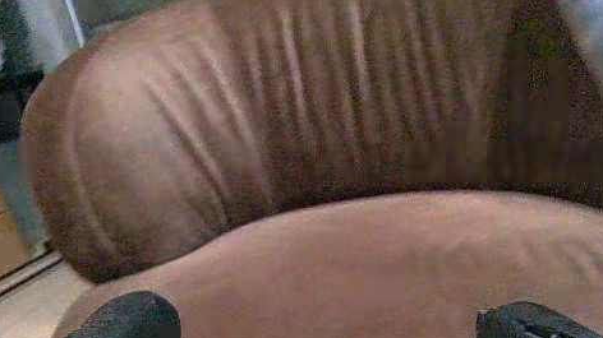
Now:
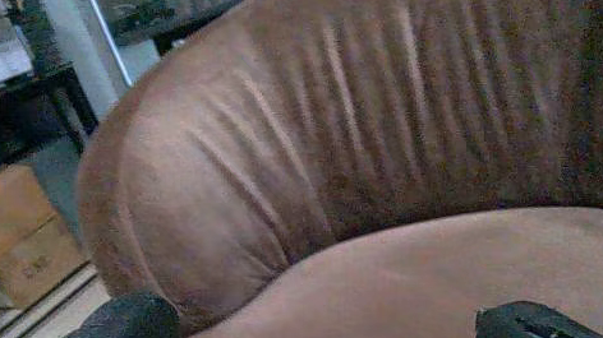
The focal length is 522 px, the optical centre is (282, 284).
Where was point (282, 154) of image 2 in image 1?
[231, 119]
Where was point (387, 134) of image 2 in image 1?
[331, 112]
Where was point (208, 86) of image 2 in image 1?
[167, 46]
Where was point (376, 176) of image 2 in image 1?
[318, 151]
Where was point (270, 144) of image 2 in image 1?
[220, 108]
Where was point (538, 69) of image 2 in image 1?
[467, 62]
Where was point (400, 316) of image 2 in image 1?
[324, 251]
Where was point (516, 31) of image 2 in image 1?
[450, 27]
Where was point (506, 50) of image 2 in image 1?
[441, 43]
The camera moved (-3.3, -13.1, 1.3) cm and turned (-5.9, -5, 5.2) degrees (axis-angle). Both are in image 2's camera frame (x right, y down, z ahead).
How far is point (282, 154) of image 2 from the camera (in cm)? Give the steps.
In image 1: (231, 119)
Lens distortion: small
Without the rotation = (231, 119) rotated by (5.9, 5, -5.2) degrees = (258, 62)
Parallax in y = 62 - 154 = -92 px
Pixels from centre = 62 - 284 = -222 px
Depth = (focal length * move down - pixels from centre * move ahead) / parallax = (522 * (-13.1) - (-222) * 1.3) / (-92) = (-6838.2 - (-288.6)) / (-92) = -6549.6 / (-92) = 71.2 cm
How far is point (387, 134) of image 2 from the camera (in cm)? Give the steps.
In image 1: (331, 112)
Lens distortion: small
Without the rotation = (331, 112) rotated by (5.9, 5, -5.2) degrees = (361, 42)
Parallax in y = 42 - 134 = -92 px
Pixels from centre = 42 - 284 = -242 px
Depth = (focal length * move down - pixels from centre * move ahead) / parallax = (522 * (-13.1) - (-242) * 1.3) / (-92) = (-6838.2 - (-314.6)) / (-92) = -6523.6 / (-92) = 70.9 cm
